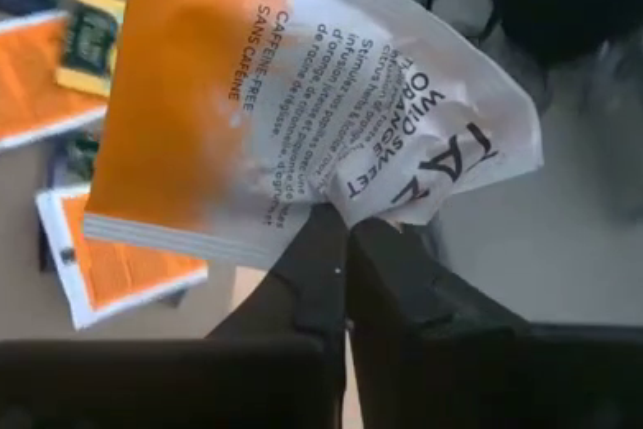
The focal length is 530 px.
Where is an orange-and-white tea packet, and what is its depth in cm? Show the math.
Pixel: (260, 86)
Endpoints: (116, 73), (542, 147)
Apparent span = √((542 - 116)² + (147 - 73)²) = 432 px
True span ≈ 8.2 cm
Distance = focal length × true span / apparent span = 530 × 8.2 / 432 = 10.1 cm
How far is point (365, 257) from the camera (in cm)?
8.0
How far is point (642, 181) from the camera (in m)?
2.641
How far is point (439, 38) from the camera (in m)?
0.096
